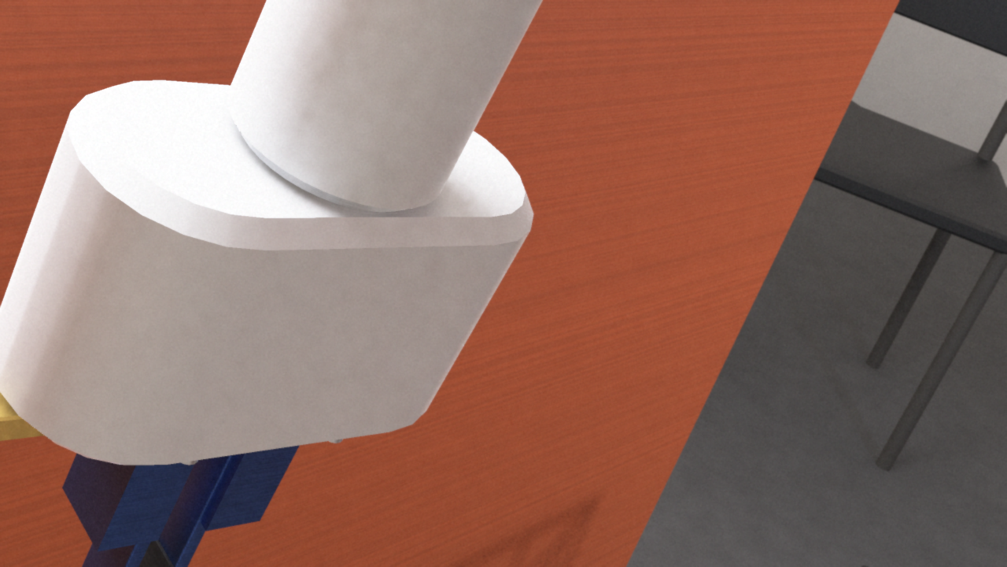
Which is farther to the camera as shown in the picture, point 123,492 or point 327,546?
point 327,546

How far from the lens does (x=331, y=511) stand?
1.871ft

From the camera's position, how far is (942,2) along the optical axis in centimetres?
244.2

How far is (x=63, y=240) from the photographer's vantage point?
0.23 meters

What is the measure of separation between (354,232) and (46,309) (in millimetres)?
52

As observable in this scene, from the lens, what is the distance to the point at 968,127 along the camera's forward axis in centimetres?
406.1

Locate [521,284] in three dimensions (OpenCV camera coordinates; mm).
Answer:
(8, 0, 583)

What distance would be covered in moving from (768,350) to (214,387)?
2462 millimetres

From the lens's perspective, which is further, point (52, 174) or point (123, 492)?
point (123, 492)

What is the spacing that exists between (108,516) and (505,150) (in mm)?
273

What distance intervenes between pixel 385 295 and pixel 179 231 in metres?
0.05

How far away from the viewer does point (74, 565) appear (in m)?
0.47

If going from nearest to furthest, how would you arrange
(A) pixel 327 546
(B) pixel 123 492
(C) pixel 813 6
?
(B) pixel 123 492
(A) pixel 327 546
(C) pixel 813 6

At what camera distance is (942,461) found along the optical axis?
248.9 centimetres

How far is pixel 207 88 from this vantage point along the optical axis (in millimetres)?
250

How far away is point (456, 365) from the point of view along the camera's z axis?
0.58 meters

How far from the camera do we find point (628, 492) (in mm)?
808

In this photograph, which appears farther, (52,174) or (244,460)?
(244,460)

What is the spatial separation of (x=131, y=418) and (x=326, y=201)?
49 mm

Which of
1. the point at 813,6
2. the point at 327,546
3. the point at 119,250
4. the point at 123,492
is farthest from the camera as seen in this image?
the point at 813,6

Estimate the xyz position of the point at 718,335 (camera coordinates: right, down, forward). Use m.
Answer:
(0.119, 0.028, 0.777)

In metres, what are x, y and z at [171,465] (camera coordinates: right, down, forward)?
(-0.064, 0.035, 0.273)

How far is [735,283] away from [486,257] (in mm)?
508
